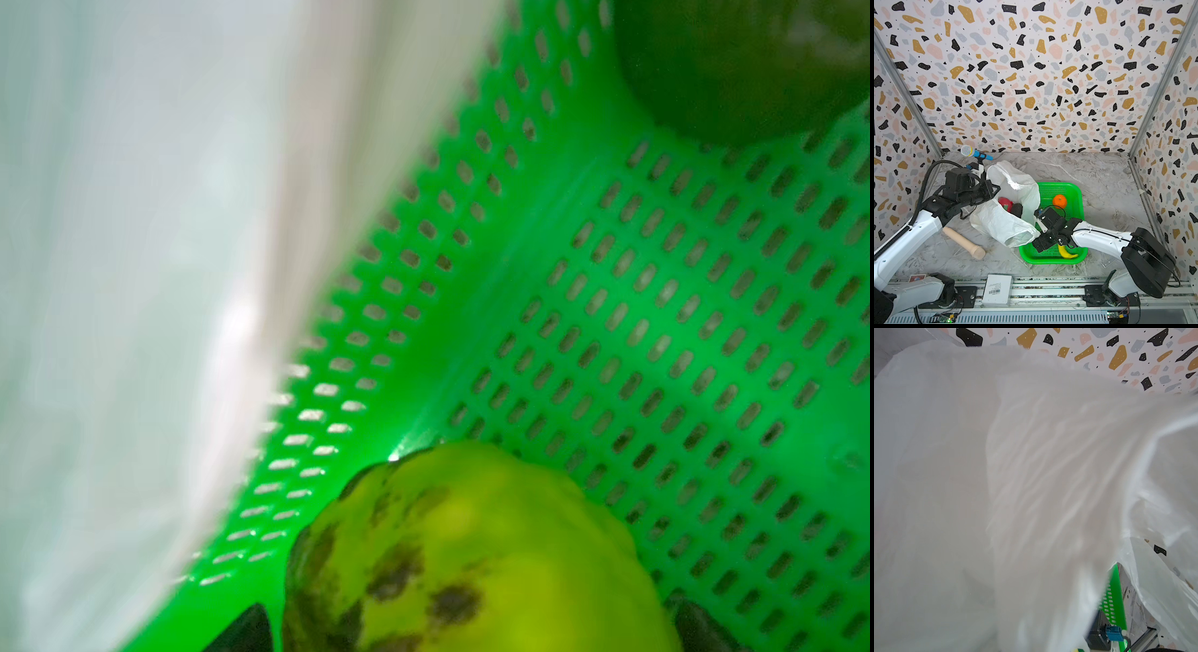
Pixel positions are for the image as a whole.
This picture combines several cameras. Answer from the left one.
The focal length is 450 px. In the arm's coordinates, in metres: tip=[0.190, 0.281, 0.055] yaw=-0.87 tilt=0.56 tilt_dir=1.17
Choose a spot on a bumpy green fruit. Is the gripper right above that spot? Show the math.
Bumpy green fruit: at (485, 584)
Going straight down, the gripper lands at: (466, 628)
Gap right in the image ≈ 0.010 m
Gap up in the image ≈ 0.019 m
Image right, in the arm's axes = (cos(yaw), sin(yaw)) = (cos(-0.87), sin(-0.87)) = (0.645, -0.764)
Image up, in the arm's axes = (-sin(yaw), cos(yaw)) = (0.764, 0.645)
Move = gap right × image right + gap up × image up = 0.010 × (0.645, -0.764) + 0.019 × (0.764, 0.645) = (0.021, 0.005) m
New position = tip + move = (0.190, 0.281) + (0.021, 0.005) = (0.211, 0.286) m
Length of the move = √(0.021² + 0.005²) = 0.022 m
Lined up (within 0.02 m)? 0.022 ≥ 0.02, so no
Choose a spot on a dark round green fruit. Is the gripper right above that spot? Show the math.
Dark round green fruit: at (764, 47)
Going straight down, the gripper lands at: (466, 628)
Gap right in the image ≈ 0.056 m
Gap up in the image ≈ 0.103 m
Image right, in the arm's axes = (cos(yaw), sin(yaw)) = (cos(-0.87), sin(-0.87)) = (0.645, -0.764)
Image up, in the arm's axes = (-sin(yaw), cos(yaw)) = (0.764, 0.645)
Move = gap right × image right + gap up × image up = 0.056 × (0.645, -0.764) + 0.103 × (0.764, 0.645) = (0.115, 0.024) m
New position = tip + move = (0.190, 0.281) + (0.115, 0.024) = (0.305, 0.305) m
Length of the move = √(0.115² + 0.024²) = 0.117 m
Lined up (within 0.02 m)? 0.117 ≥ 0.02, so no
